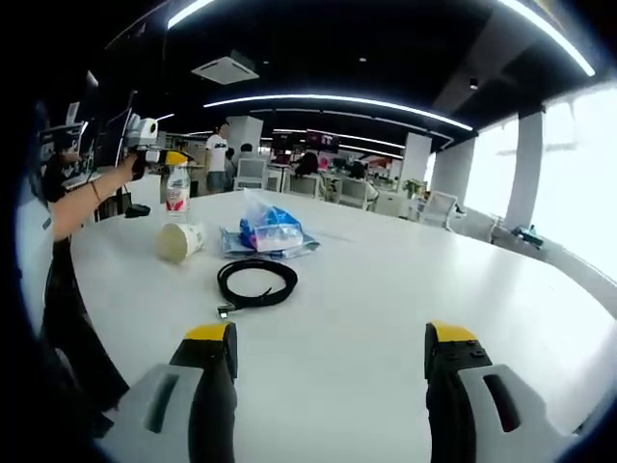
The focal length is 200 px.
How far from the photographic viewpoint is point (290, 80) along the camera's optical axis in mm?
3463

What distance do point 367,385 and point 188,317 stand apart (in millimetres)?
224

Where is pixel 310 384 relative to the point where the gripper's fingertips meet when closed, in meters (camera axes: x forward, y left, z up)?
(0.032, 0.024, -0.090)

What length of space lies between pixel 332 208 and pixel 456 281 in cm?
70.6

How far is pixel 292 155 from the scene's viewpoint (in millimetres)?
3841

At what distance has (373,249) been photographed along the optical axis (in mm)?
551

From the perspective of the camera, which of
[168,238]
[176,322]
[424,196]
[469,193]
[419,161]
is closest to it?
[176,322]

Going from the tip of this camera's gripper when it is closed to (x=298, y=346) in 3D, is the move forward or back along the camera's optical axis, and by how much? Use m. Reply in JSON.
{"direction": "forward", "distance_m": 0.078}

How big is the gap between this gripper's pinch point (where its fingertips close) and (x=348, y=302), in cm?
18.6

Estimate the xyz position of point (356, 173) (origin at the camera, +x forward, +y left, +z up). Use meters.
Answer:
(3.053, -0.499, 0.961)

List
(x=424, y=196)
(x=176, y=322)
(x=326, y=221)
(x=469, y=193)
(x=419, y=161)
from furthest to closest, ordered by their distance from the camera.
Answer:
1. (x=419, y=161)
2. (x=469, y=193)
3. (x=424, y=196)
4. (x=326, y=221)
5. (x=176, y=322)

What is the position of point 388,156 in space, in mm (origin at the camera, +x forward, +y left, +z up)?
(5612, -1949, 2351)

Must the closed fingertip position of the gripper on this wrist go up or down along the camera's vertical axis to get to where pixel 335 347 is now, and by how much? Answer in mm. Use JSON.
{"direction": "down", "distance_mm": 77}

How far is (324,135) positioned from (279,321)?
384.1cm

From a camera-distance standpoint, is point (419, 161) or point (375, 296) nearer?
point (375, 296)

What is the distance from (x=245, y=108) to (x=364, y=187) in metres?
4.842

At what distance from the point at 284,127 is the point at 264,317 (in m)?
6.510

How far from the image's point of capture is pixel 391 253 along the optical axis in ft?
1.807

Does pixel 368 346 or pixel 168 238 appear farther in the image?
pixel 168 238

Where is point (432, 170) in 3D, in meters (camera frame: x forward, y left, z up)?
(5.805, -3.557, 2.127)

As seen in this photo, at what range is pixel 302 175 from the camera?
267.8 cm

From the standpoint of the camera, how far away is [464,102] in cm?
263.2

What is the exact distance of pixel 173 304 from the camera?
0.210 meters

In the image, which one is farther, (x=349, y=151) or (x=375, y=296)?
(x=349, y=151)

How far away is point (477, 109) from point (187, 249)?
477.4 cm

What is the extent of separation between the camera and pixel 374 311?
0.291 meters

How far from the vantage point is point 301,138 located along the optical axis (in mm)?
3846
